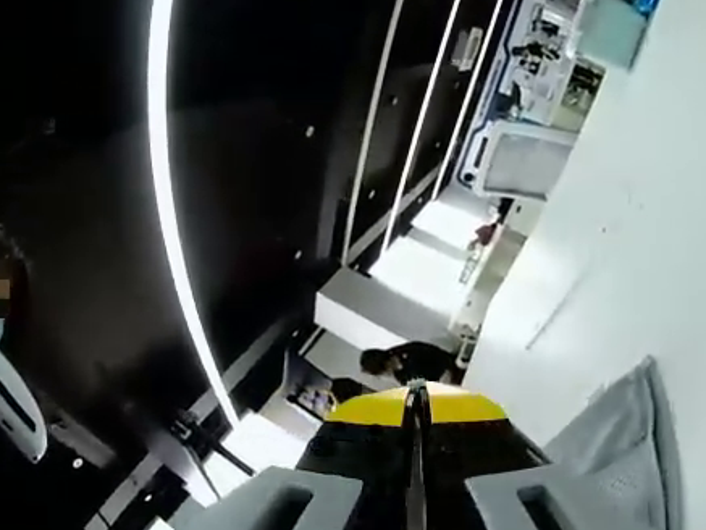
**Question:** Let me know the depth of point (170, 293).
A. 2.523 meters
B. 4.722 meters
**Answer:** A

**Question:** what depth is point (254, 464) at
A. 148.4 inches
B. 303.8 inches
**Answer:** A

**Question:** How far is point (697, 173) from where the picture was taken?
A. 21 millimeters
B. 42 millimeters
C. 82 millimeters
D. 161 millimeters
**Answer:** D

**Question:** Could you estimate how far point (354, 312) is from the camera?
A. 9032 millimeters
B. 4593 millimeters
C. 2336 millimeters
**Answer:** B

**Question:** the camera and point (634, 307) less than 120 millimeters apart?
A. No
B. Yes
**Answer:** A

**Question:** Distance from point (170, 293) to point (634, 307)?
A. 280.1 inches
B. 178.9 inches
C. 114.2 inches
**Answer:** C

